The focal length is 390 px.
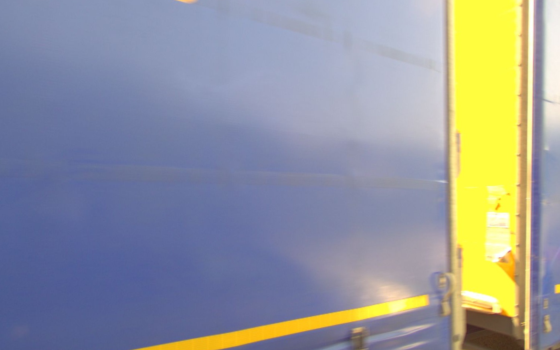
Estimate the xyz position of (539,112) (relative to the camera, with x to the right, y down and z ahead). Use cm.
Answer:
(195, -42, 284)

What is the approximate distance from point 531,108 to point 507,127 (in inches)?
7.6

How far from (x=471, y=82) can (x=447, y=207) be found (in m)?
0.70

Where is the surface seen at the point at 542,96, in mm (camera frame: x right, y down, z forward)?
(1963, -532, 2843)

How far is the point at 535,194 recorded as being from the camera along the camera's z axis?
111 inches

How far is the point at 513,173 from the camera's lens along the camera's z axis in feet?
9.74

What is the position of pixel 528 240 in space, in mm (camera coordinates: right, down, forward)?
(1980, 483, 2942)

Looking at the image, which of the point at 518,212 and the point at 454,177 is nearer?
the point at 454,177

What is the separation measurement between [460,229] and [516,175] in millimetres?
1212

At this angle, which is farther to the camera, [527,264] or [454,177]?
[527,264]

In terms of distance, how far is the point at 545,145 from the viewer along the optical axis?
2.78m

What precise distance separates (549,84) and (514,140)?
419 millimetres

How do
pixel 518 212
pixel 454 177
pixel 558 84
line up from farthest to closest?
pixel 518 212
pixel 558 84
pixel 454 177

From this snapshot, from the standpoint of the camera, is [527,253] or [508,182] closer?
[527,253]

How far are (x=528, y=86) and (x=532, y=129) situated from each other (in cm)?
31

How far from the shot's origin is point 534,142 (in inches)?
113

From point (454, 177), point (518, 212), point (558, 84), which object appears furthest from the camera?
point (518, 212)

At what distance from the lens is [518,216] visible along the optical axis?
2904mm

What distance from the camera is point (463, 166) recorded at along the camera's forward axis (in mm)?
2161

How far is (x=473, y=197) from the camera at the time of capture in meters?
2.17

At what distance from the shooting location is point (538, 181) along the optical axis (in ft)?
9.32

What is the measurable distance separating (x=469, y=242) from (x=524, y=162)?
3.88 ft

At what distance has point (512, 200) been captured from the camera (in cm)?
297
